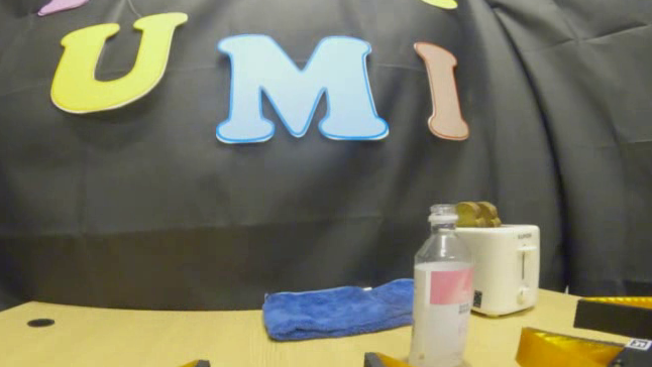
Could you estimate how far pixel (259, 343) is from the camera in inches? About 16.3 inches.
Where along the depth axis is the worktop @ (38, 366), counting from the camera in inches? About 8.5 inches.
Work out which of pixel (436, 356) and pixel (200, 212) is closer to the camera. Pixel (436, 356).
Length of the straight line joining the worktop @ (38, 366) and pixel (176, 80) in inches? About 28.1 inches.
How far is pixel (465, 38) from pixel (200, 212) in inches? About 40.5 inches.
